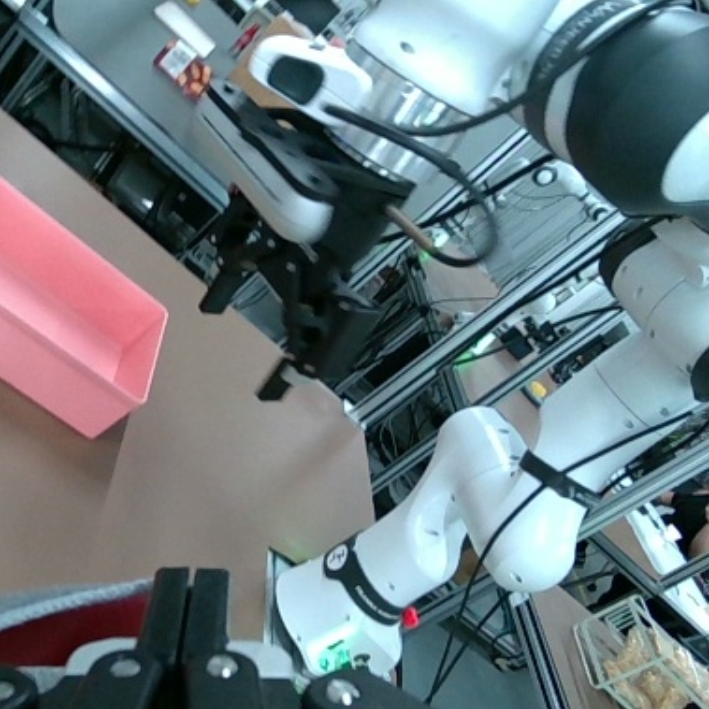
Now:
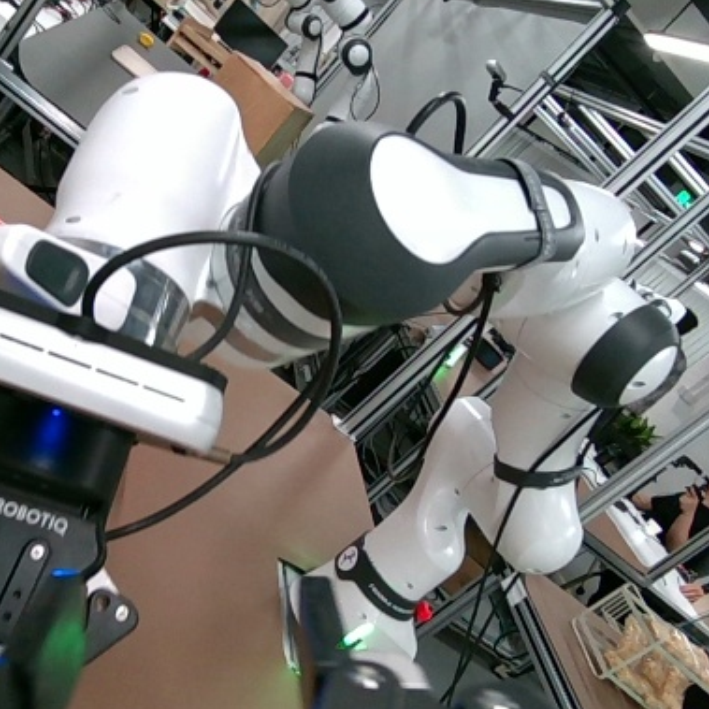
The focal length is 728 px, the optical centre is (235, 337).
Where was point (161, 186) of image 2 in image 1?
moved
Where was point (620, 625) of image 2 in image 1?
[622, 636]
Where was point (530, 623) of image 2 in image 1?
[529, 626]
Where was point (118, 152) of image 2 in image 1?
moved
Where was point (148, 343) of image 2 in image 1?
moved
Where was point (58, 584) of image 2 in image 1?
on the gripper
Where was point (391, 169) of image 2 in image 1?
moved
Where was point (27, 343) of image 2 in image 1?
moved
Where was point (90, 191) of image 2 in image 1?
moved
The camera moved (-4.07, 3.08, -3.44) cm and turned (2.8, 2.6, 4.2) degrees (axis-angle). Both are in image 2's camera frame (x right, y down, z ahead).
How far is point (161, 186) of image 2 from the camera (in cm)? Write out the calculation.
Same point in image 1: it moved, so can't triangulate
Estimated depth ≈ 41.6 cm
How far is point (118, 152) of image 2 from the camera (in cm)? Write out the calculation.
Same point in image 1: it moved, so can't triangulate
Estimated depth ≈ 42.3 cm
